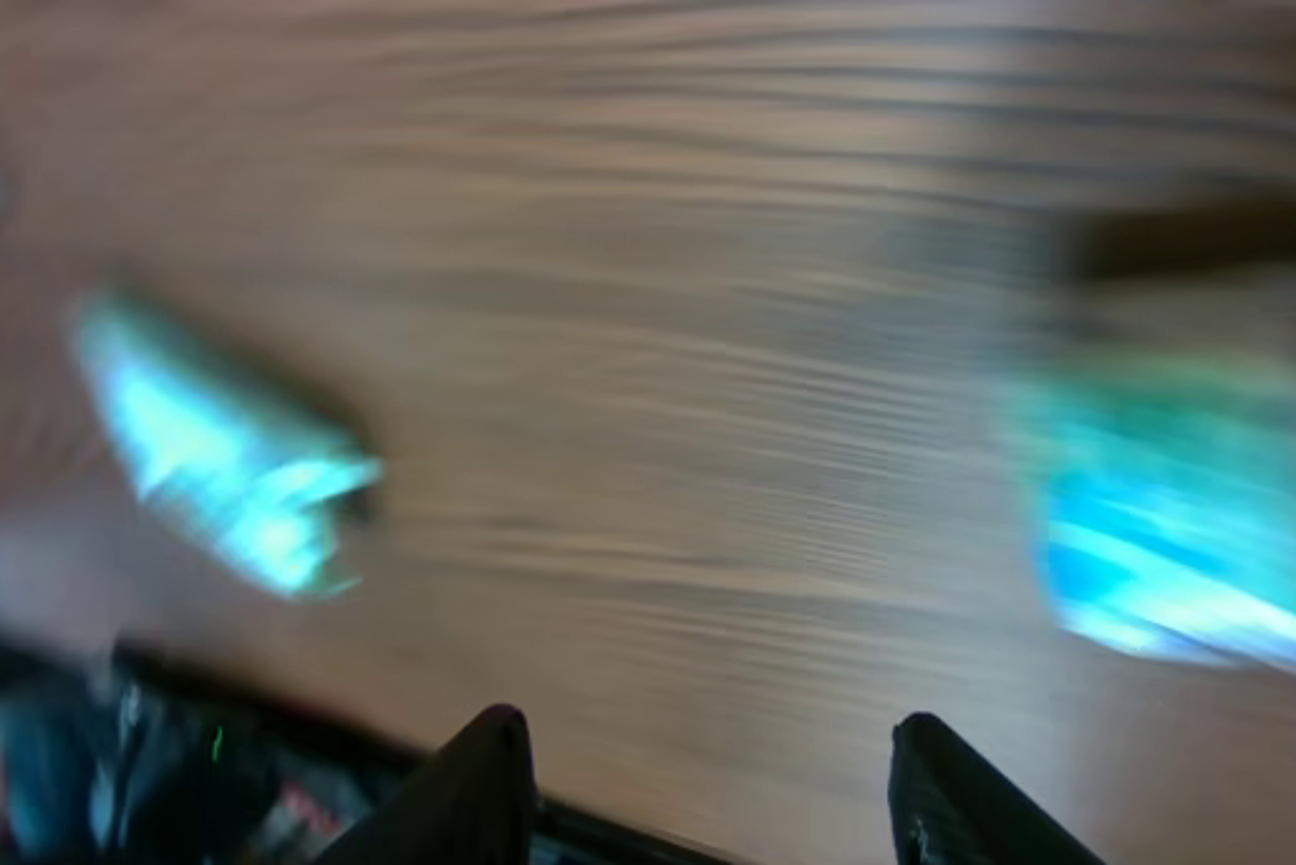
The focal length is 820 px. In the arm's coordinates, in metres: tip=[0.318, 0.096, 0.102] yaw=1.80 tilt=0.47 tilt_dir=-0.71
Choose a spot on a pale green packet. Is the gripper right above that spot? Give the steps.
Pale green packet: at (240, 467)
Where the gripper would land: (918, 309)
Offset right in the picture: about -0.217 m
Offset up in the picture: about -0.099 m
Picture right, in the arm's axes = (cos(yaw), sin(yaw)) = (cos(1.80), sin(1.80)) = (-0.227, 0.974)
Picture up, in the arm's axes = (-sin(yaw), cos(yaw)) = (-0.974, -0.227)
Move = offset right * picture right + offset up * picture up = -0.217 * (-0.227, 0.974) + (-0.099) * (-0.974, -0.227) = (0.146, -0.189) m
Target = tip + move = (0.318, 0.096) + (0.146, -0.189) = (0.464, -0.093) m
Distance to move = sqrt(0.146^2 + (-0.189)^2) = 0.239 m
Lined up (within 0.02 m)? 0.239 >= 0.02, so no
